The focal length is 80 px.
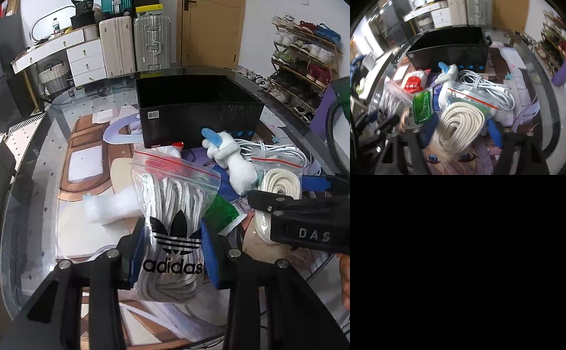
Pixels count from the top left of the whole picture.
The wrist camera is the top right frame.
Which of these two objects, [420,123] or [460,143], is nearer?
[460,143]

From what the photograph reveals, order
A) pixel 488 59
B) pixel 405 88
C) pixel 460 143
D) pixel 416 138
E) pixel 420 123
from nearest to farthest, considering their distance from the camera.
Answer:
pixel 416 138
pixel 460 143
pixel 420 123
pixel 405 88
pixel 488 59

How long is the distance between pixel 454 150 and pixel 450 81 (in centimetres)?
10.4

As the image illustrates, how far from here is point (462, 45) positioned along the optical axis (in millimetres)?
124

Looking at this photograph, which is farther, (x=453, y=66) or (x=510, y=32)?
(x=510, y=32)

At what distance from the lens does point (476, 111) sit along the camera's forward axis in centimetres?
10.1

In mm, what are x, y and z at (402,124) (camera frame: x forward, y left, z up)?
(138, 130, -69)

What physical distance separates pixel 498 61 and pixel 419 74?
0.668ft

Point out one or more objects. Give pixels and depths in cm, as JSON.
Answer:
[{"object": "green packet", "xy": [422, 106], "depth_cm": 14.4}, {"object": "blue ear", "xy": [443, 66], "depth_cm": 16.0}]

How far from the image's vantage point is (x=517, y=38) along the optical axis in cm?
29.3

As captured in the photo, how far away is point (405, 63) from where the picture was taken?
0.241 meters

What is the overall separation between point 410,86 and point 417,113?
0.064m

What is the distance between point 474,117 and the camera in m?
0.100

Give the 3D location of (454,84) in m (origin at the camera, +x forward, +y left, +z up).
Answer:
(0.125, 0.012, 0.012)

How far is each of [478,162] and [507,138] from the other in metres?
0.083

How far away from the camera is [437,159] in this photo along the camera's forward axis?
0.343 feet

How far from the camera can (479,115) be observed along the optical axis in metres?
0.098

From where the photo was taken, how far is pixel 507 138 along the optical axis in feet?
0.194
